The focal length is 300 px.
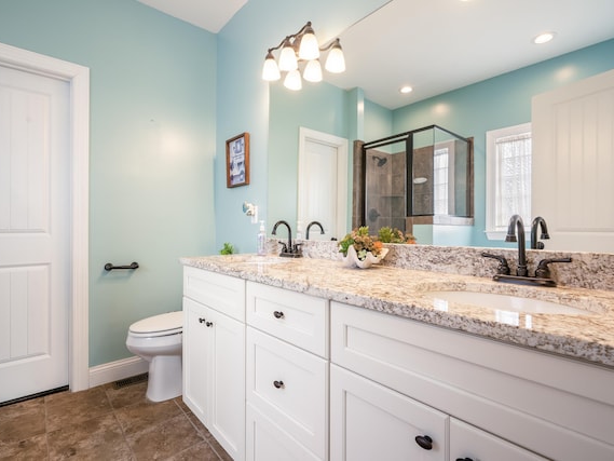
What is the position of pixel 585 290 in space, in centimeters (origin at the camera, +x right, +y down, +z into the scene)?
(79, 17, 85)

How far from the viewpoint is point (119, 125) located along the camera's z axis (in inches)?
85.9

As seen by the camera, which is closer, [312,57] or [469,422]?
[469,422]

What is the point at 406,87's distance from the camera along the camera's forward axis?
4.34 ft

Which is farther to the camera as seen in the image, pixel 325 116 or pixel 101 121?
pixel 101 121

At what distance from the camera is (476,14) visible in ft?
3.64

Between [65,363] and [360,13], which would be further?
[65,363]

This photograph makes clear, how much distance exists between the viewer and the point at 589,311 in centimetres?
75

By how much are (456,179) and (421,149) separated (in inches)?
8.8

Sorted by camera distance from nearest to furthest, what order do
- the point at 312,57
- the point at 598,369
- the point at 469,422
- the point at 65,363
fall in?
the point at 598,369, the point at 469,422, the point at 312,57, the point at 65,363

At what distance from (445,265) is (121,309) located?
7.12 ft

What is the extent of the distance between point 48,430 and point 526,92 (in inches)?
104

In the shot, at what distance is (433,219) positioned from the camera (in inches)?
49.2

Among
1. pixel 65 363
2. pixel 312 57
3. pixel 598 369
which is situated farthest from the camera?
pixel 65 363

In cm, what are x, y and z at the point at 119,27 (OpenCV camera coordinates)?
(-133, -144, 218)

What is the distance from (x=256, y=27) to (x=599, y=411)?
99.6 inches

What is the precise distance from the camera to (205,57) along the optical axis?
258 cm

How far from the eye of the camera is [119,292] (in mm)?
2191

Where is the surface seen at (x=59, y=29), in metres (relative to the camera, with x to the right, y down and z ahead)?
(-1.58, -1.29, 1.97)

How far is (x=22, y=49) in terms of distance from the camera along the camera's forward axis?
73.1 inches

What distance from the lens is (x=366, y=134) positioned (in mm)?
1507

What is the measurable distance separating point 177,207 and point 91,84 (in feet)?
3.21

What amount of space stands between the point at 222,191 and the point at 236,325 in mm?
1499
